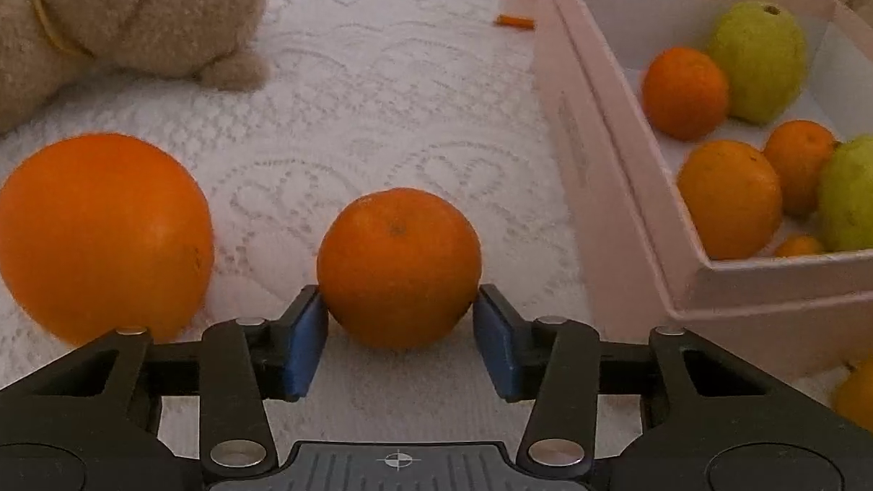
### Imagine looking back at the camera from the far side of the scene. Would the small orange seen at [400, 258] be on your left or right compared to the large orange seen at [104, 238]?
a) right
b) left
b

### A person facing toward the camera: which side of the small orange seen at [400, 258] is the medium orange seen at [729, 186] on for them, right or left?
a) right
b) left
b

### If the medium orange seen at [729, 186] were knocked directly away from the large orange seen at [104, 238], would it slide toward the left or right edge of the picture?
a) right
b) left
a

